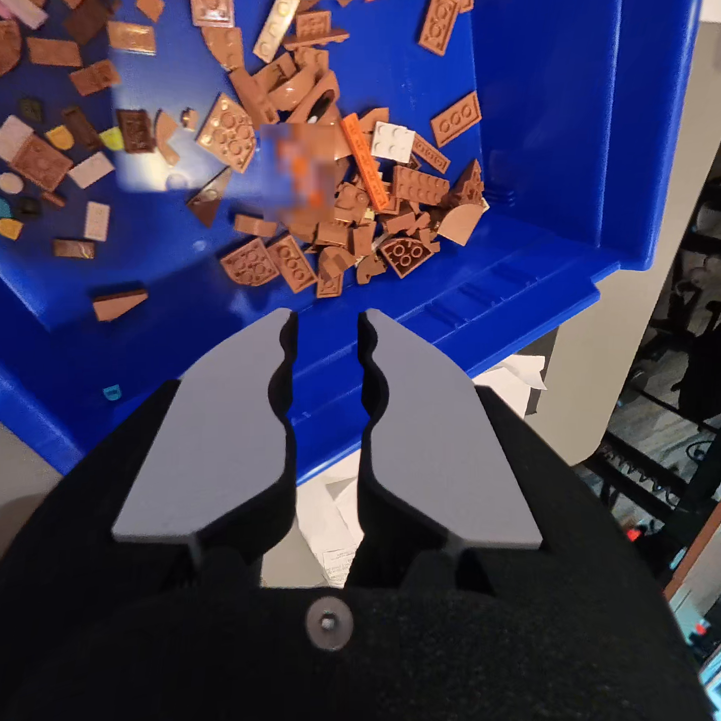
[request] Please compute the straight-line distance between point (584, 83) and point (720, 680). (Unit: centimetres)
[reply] About 668.5 cm apart.
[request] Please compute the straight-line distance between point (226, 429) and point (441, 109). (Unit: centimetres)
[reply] About 22.4 cm apart.
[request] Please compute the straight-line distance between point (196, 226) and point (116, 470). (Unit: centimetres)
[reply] About 15.3 cm apart.
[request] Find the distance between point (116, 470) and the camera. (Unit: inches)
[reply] 2.8 in from the camera.
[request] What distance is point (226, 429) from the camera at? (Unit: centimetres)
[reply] Roughly 8.0 cm from the viewpoint.
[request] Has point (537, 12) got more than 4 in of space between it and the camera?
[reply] Yes
